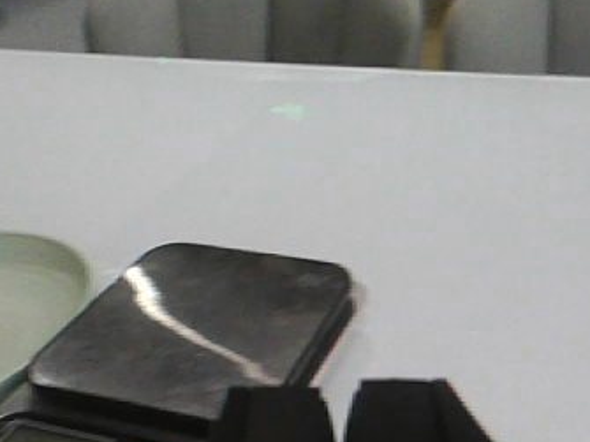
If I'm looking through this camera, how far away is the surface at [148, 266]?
About 51.9 cm.
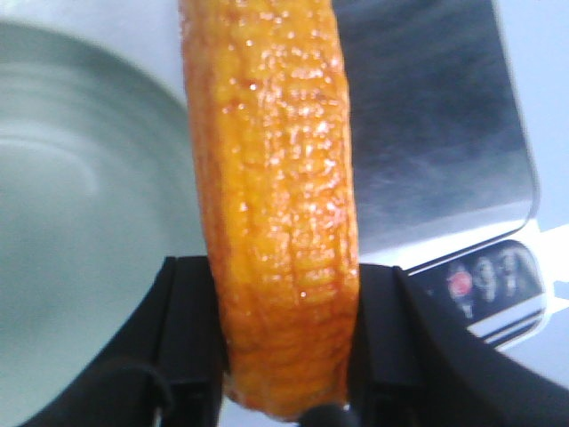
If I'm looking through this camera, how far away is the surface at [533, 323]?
About 22.5 cm.
